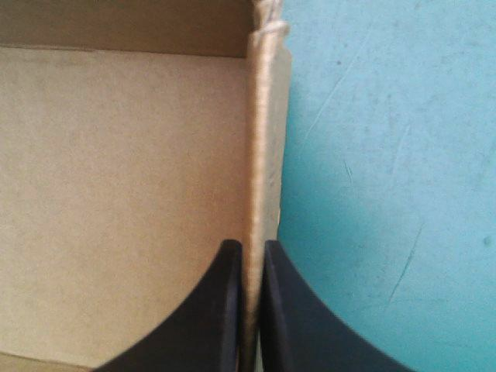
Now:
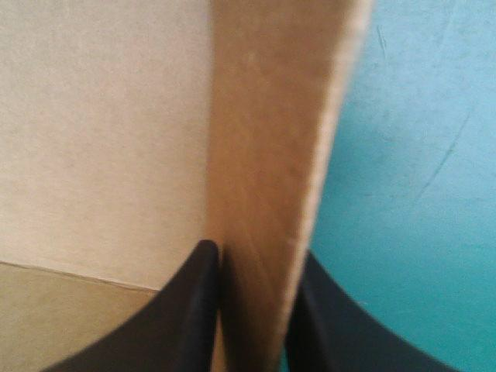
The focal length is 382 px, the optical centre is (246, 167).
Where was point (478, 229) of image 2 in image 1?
[444, 326]
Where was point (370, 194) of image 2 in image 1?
[349, 293]
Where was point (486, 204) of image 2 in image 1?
[447, 304]
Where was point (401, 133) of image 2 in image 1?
[370, 241]
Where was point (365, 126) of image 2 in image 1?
[341, 235]
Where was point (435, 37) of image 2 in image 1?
[387, 169]
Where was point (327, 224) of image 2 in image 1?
hidden
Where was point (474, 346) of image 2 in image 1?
out of view
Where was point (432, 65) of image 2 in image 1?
[388, 189]
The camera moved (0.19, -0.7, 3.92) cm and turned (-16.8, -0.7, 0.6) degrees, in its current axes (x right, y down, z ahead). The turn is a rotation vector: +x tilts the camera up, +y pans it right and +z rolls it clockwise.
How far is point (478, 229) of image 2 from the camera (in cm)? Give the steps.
Match in image 1: (444, 326)
Lens distortion: small
Without the rotation = (444, 326) rotated by (16.8, 0.7, -0.6) degrees = (436, 204)
Parallax in x = 436 − 478 = -42 px
Pixels from centre = 436 − 246 = 190 px
Depth = (focal length × move right − pixels from centre × move ahead) ÷ parallax = (382 × 0.19 − 190 × 3.92) ÷ (-42) = (72.58 − 744.8) ÷ (-42) = -672.22 ÷ (-42) = 16.0 cm
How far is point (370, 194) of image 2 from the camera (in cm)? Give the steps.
Match in image 1: (349, 293)
Lens distortion: small
Without the rotation = (349, 293) rotated by (16.8, 0.7, -0.6) degrees = (349, 176)
Parallax in x = 349 − 370 = -21 px
Pixels from centre = 349 − 246 = 103 px
Depth = (focal length × move right − pixels from centre × move ahead) ÷ parallax = (382 × 0.19 − 103 × 3.92) ÷ (-21) = (72.58 − 403.76) ÷ (-21) = -331.18 ÷ (-21) = 15.8 cm
